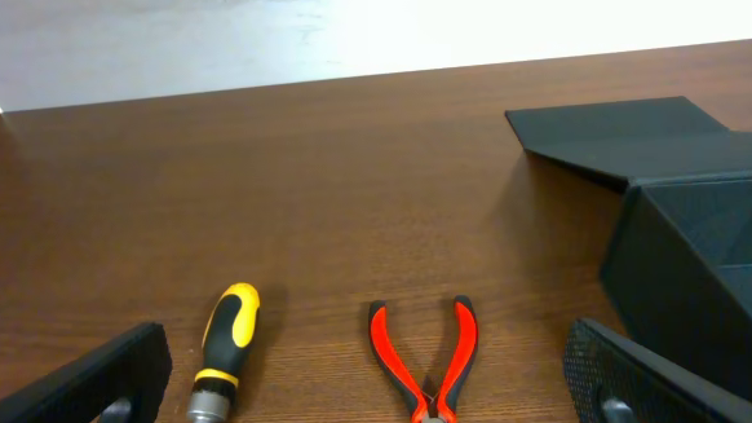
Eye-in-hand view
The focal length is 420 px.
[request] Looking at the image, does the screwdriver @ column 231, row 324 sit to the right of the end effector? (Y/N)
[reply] N
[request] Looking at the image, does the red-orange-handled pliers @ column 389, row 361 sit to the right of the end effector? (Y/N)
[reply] Y
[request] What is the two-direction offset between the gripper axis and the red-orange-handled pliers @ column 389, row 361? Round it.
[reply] 1 cm to the right, 12 cm down
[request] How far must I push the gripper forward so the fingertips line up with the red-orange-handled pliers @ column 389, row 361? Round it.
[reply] 11 cm
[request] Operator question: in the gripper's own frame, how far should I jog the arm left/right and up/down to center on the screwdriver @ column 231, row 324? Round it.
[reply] 8 cm to the left, 11 cm down
